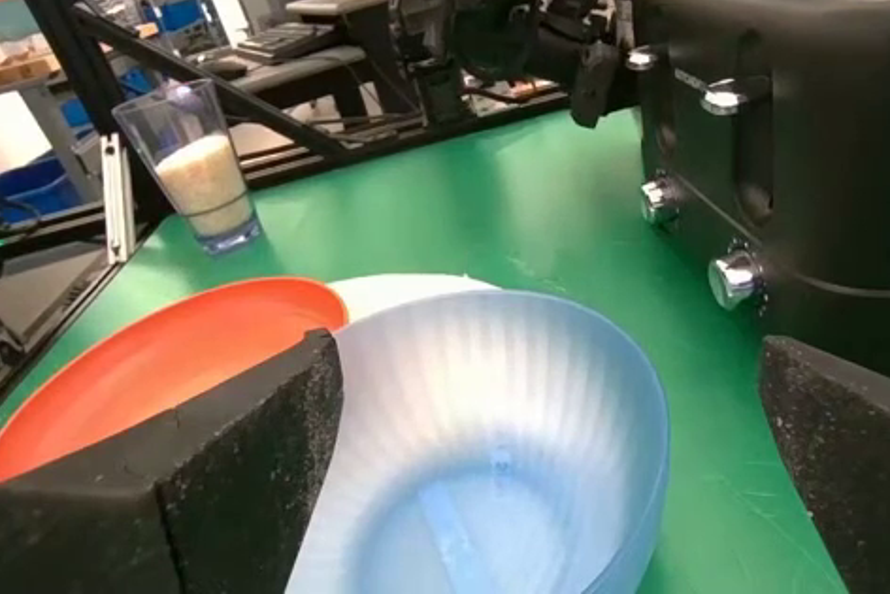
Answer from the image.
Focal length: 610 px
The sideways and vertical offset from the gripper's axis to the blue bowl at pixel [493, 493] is 9 mm to the left and 126 mm down.
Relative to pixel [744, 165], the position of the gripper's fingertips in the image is lower.
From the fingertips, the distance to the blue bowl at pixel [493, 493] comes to 167 mm.
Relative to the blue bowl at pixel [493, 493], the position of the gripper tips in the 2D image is higher.
